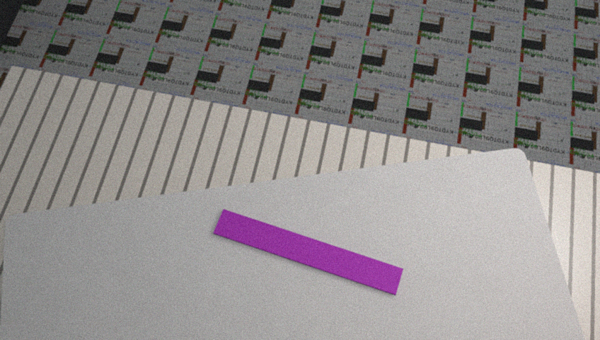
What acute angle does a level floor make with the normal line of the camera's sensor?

66°.

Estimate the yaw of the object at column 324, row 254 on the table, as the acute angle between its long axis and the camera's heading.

71°.

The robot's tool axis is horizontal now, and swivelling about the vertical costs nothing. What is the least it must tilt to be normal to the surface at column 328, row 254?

90°.

